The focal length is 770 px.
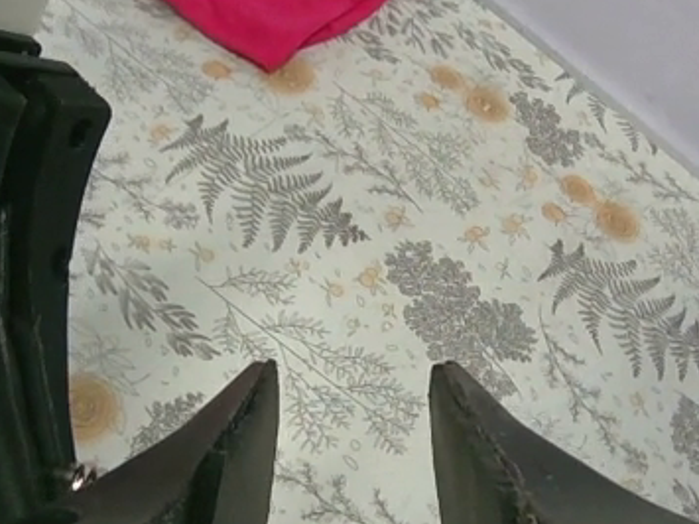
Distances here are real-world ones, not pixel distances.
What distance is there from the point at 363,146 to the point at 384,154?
1.8 cm

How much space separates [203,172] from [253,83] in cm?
9.9

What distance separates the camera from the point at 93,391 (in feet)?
1.434

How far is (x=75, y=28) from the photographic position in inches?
23.15

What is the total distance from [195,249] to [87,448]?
0.146 m

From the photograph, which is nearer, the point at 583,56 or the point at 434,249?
the point at 434,249

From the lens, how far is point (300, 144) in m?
0.580

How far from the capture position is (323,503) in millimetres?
433

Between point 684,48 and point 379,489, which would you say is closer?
point 379,489

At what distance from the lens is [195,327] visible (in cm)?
47.4

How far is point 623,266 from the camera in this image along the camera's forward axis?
59.3 centimetres

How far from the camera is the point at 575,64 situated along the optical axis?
72.3 centimetres

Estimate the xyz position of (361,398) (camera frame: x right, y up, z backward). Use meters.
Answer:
(0.007, -0.085, -0.475)

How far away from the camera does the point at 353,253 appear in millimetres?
536

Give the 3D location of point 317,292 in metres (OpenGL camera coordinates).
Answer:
(-0.021, -0.020, -0.511)

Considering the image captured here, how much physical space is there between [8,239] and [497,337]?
398 millimetres

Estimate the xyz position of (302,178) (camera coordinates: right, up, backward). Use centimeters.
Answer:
(-3.4, 6.0, -56.2)

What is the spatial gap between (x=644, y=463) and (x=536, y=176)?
0.241 m

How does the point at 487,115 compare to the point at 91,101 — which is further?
the point at 487,115

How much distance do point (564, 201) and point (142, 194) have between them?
0.325m

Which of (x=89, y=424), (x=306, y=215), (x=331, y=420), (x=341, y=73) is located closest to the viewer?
(x=89, y=424)

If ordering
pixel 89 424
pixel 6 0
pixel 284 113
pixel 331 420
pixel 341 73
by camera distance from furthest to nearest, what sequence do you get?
pixel 341 73, pixel 284 113, pixel 331 420, pixel 89 424, pixel 6 0

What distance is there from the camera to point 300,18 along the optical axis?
635mm
